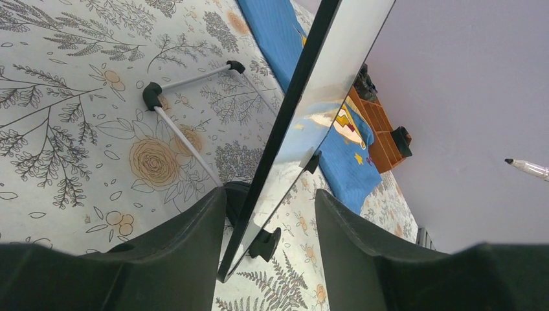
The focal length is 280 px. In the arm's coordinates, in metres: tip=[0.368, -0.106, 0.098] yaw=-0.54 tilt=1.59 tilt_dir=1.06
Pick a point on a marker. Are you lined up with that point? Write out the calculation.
Marker: at (534, 170)
Where the gripper would land, going straight down: (270, 194)
Error right in the picture ~ 0.155 m
Error up in the picture ~ 0.045 m
Picture right, in the arm's axes = (cos(yaw), sin(yaw)) = (cos(-0.54), sin(-0.54)) = (0.858, -0.514)
Picture up, in the arm's axes = (-sin(yaw), cos(yaw)) = (0.514, 0.858)
Move = error right * picture right + error up * picture up = 0.155 * (0.858, -0.514) + 0.045 * (0.514, 0.858) = (0.156, -0.041) m
Target = tip + move = (0.368, -0.106) + (0.156, -0.041) = (0.524, -0.147) m
Distance to move = sqrt(0.156**2 + (-0.041)**2) = 0.161 m
Lined up (within 0.02 m)? 0.161 >= 0.02, so no
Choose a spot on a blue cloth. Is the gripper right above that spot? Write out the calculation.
Blue cloth: at (353, 178)
Where the gripper would land, going straight down: (270, 194)
Error right in the picture ~ 0.283 m
Error up in the picture ~ 0.213 m
Picture right, in the arm's axes = (cos(yaw), sin(yaw)) = (cos(-0.54), sin(-0.54)) = (0.858, -0.514)
Picture up, in the arm's axes = (-sin(yaw), cos(yaw)) = (0.514, 0.858)
Move = error right * picture right + error up * picture up = 0.283 * (0.858, -0.514) + 0.213 * (0.514, 0.858) = (0.352, 0.037) m
Target = tip + move = (0.368, -0.106) + (0.352, 0.037) = (0.720, -0.069) m
Distance to move = sqrt(0.352**2 + 0.037**2) = 0.354 m
Lined up (within 0.02 m)? 0.354 >= 0.02, so no
